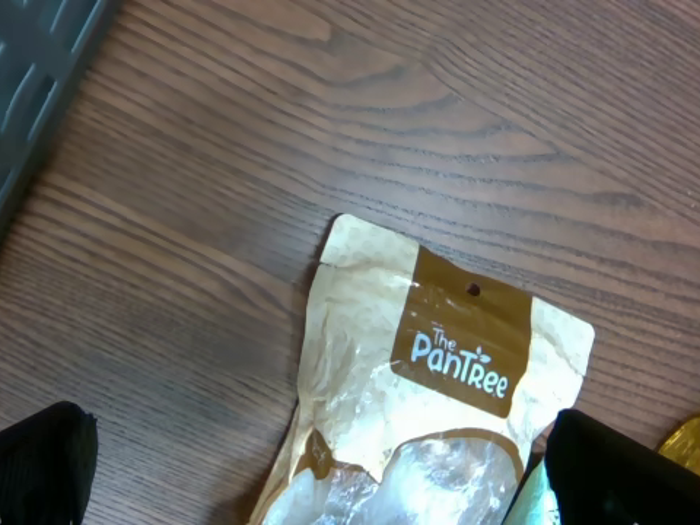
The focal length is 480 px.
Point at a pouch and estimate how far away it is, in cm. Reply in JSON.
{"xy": [460, 350], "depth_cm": 21.8}
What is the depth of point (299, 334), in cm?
23.9
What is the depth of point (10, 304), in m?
0.224
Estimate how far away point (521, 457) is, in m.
0.230
